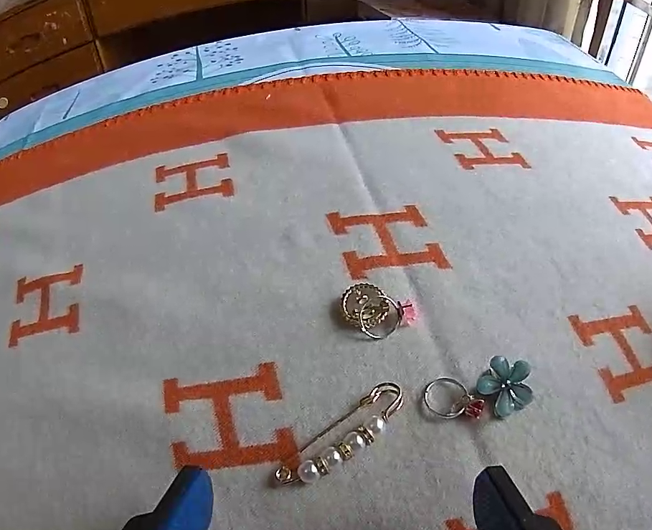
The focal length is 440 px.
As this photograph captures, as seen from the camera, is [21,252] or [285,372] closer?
[285,372]

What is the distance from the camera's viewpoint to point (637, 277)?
0.620 ft

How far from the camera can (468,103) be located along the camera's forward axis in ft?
0.967

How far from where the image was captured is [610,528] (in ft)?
0.370

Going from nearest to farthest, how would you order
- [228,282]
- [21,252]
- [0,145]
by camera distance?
[228,282] → [21,252] → [0,145]

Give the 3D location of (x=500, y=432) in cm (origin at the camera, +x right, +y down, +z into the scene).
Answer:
(6.3, 5.8, 14.1)

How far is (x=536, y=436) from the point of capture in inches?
5.49

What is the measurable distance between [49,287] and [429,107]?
260 mm

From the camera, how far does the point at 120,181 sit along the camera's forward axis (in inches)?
9.91

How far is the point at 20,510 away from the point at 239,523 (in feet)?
0.316

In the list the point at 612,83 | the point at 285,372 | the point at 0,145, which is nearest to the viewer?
the point at 285,372

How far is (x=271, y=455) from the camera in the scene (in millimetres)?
140

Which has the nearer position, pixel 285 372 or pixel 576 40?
pixel 285 372

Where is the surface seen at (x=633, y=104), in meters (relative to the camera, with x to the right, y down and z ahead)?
(0.285, -0.172, 0.328)

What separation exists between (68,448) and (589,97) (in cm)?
43.9

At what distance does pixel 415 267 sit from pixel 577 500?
11.8 centimetres

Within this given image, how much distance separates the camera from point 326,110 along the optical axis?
287 mm

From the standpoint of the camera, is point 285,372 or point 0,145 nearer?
point 285,372

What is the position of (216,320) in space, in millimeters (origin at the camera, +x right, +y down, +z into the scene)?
(-46, 22, 179)

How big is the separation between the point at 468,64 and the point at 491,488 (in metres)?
0.356

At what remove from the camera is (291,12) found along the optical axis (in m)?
0.953

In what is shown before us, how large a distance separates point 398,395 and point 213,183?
0.157 meters

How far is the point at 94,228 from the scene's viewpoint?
0.225 m
